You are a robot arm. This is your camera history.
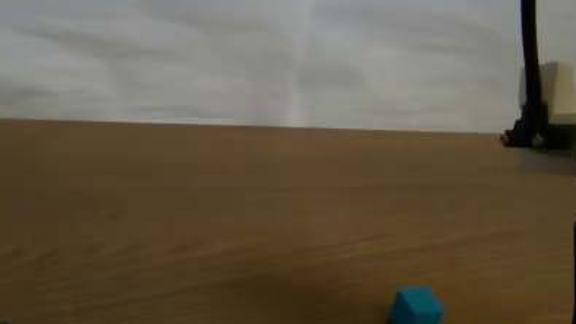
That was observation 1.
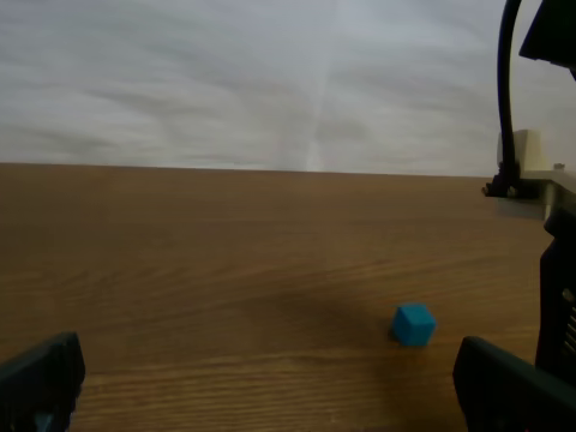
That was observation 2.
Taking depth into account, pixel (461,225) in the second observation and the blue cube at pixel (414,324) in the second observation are 30.1 centimetres apart.
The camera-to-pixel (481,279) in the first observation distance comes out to 44.7 centimetres.
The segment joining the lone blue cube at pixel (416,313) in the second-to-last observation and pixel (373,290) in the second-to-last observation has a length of 5.6 centimetres.
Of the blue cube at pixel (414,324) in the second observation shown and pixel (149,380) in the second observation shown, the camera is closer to pixel (149,380) in the second observation shown.
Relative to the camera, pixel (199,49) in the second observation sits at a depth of 54.5 centimetres.
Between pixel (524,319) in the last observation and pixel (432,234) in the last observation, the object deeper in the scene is pixel (432,234) in the last observation.
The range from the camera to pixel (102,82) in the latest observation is 53.0 centimetres.
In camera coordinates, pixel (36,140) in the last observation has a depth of 54.1 centimetres.
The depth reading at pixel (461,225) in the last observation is 59.8 centimetres.
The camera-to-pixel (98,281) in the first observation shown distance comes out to 34.5 centimetres.
